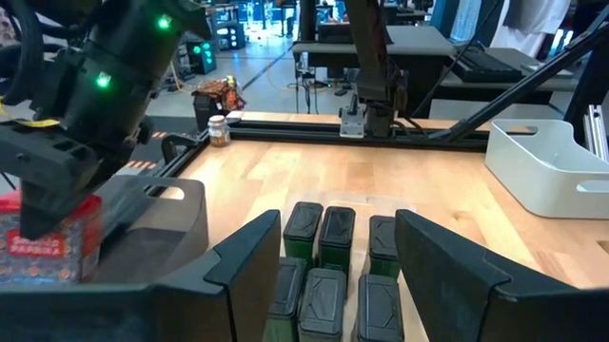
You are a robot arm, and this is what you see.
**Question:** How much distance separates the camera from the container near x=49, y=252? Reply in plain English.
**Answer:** The container near x=49, y=252 lies at roughly 24.4 centimetres from the camera.

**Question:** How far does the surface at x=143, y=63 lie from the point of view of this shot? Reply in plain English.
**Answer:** The camera sees the surface at x=143, y=63 at a depth of 22.5 centimetres.

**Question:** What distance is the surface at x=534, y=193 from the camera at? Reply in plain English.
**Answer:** Looking through the camera, the surface at x=534, y=193 is about 43.7 centimetres away.

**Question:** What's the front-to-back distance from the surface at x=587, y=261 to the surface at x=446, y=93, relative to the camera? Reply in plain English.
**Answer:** The camera's distance to the surface at x=446, y=93 is greater than its distance to the surface at x=587, y=261 by 50.9 centimetres.

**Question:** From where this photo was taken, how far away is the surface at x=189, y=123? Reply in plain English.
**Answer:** The camera is separated from the surface at x=189, y=123 by 308.1 centimetres.

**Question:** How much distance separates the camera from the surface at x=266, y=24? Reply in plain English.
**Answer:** The photo places the surface at x=266, y=24 at a depth of 483.6 centimetres.

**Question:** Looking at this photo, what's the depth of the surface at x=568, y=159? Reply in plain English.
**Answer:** The camera is separated from the surface at x=568, y=159 by 53.4 centimetres.

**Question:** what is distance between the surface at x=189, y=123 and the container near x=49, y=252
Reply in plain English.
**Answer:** distance from the surface at x=189, y=123 to the container near x=49, y=252 is roughly 305.0 centimetres

